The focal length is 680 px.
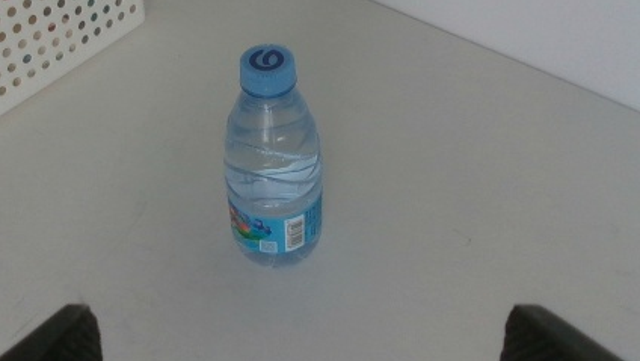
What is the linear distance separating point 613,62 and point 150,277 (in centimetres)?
41.7

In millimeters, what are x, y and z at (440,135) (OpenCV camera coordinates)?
(100, -38, 584)

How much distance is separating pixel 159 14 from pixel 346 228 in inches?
13.60

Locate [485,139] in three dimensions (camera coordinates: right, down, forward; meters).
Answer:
(0.136, -0.034, 0.580)

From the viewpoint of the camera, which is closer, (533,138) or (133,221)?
(133,221)

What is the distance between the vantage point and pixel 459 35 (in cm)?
67.9

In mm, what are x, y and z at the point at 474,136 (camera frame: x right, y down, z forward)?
(129, -37, 583)

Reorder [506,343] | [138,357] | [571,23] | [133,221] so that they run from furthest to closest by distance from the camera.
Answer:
[571,23] > [133,221] > [138,357] > [506,343]

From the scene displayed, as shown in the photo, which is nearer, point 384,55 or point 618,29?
point 618,29

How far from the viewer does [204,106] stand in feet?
1.996

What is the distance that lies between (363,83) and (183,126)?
169mm

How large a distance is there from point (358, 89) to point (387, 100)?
0.095 ft

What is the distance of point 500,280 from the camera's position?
1.589 feet

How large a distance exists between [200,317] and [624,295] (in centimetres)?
28.4

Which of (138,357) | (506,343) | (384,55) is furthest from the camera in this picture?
(384,55)

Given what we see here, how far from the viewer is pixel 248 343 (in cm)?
44.8

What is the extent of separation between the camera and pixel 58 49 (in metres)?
0.604

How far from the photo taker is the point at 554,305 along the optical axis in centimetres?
47.1

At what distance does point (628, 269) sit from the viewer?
0.491 m

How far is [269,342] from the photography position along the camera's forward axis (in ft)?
1.474

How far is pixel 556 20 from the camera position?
60.3cm

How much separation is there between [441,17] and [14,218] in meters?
0.434

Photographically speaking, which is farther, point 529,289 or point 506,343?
point 529,289
